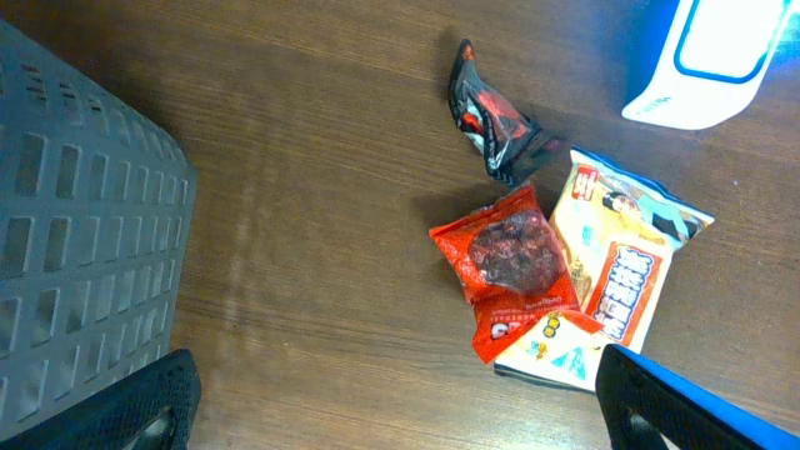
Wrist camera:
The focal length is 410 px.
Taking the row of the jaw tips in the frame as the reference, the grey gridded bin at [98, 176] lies above it.
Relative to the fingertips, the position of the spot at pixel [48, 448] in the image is lower.
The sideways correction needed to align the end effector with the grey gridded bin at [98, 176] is 167 mm to the left.
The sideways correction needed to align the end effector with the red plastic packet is 85 mm to the right.
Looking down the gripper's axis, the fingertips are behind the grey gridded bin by 140 mm.
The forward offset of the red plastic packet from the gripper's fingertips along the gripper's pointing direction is 242 mm.
